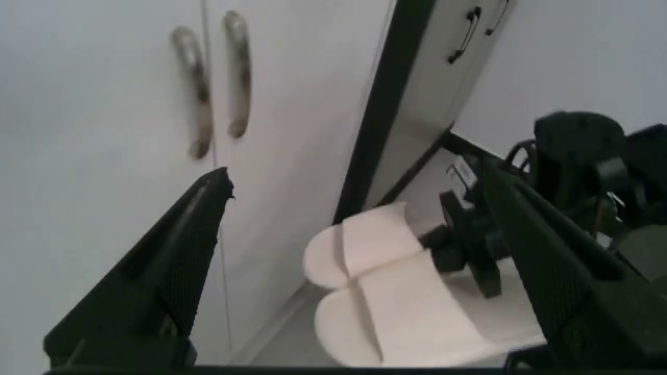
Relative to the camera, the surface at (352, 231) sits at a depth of 0.370 meters.
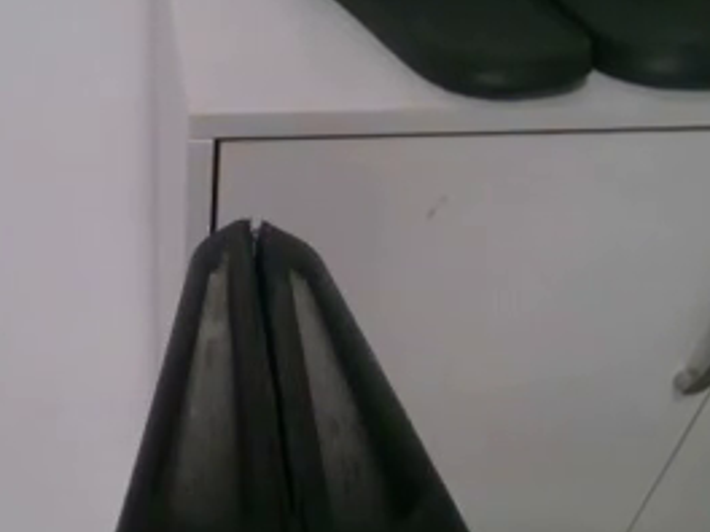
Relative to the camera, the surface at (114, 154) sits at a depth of 0.459 meters.
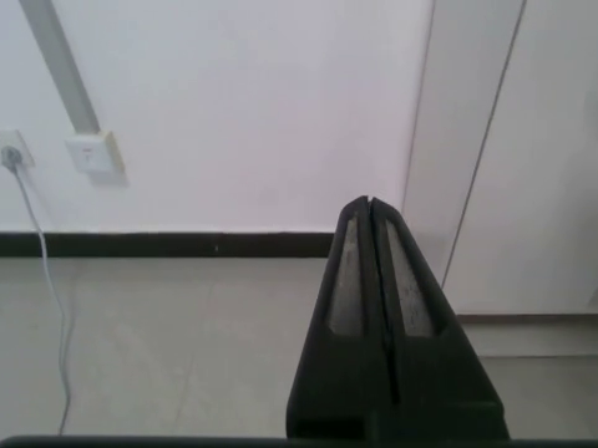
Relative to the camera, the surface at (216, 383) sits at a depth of 0.534 meters.
